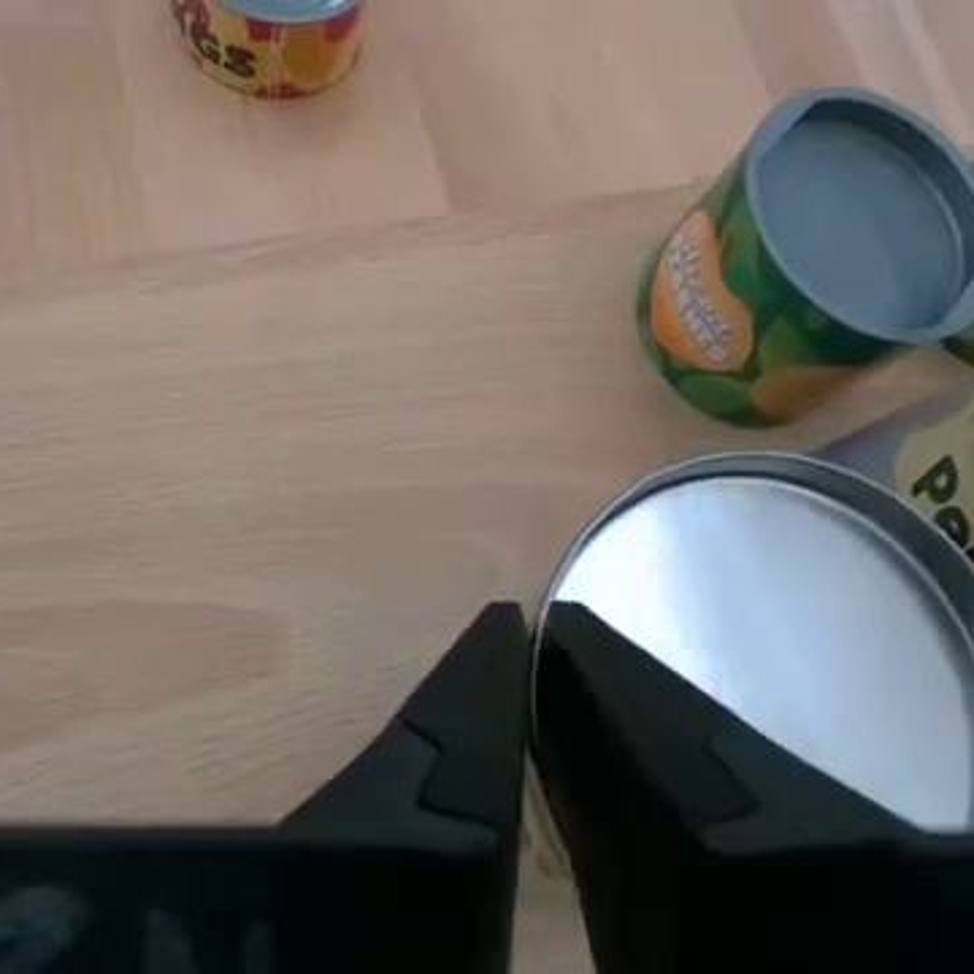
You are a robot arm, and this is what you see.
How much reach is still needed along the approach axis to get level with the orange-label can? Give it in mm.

197 mm along the approach axis.

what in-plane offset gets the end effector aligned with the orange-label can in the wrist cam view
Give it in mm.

Move 68 mm to the left and 87 mm up to align with the orange-label can.

